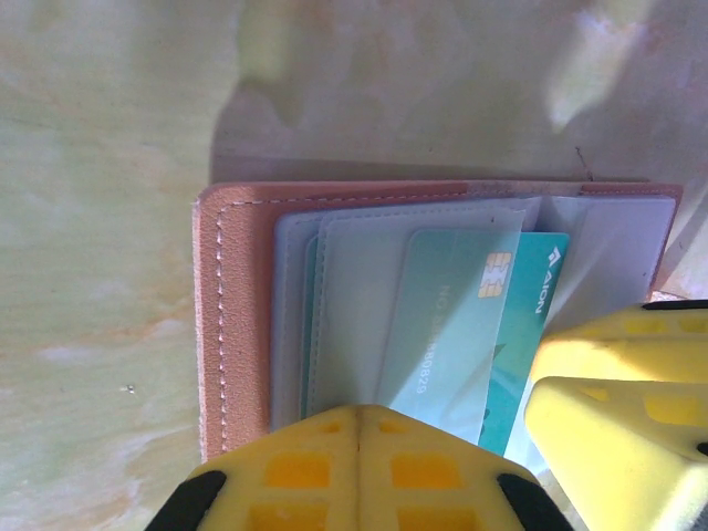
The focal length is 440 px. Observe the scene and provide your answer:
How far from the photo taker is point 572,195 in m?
0.118

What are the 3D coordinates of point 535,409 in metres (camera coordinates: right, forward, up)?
(0.045, 0.107, -0.036)

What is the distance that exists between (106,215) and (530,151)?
96mm

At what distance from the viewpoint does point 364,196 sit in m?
0.083

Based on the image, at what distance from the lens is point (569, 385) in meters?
0.101

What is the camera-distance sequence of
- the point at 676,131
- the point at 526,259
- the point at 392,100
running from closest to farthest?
the point at 392,100 < the point at 526,259 < the point at 676,131

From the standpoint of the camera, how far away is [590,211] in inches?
4.64

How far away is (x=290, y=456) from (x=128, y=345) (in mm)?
33

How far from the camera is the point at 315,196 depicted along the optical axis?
0.253ft

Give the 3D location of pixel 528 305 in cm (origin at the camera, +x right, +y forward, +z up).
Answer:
(4.5, 11.3, -1.1)

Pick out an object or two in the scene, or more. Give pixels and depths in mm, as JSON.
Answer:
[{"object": "teal chip credit card", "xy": [532, 331], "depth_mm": 118}, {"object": "green bench", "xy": [110, 167], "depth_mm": 64}]

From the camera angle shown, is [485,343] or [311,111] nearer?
[311,111]

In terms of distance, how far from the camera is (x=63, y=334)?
0.067 metres

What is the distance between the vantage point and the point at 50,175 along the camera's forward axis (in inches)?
2.37

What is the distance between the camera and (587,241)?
12.2cm

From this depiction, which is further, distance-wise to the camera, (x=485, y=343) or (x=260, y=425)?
(x=485, y=343)

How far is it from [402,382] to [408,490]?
3.8 cm

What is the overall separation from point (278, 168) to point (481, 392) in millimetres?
79
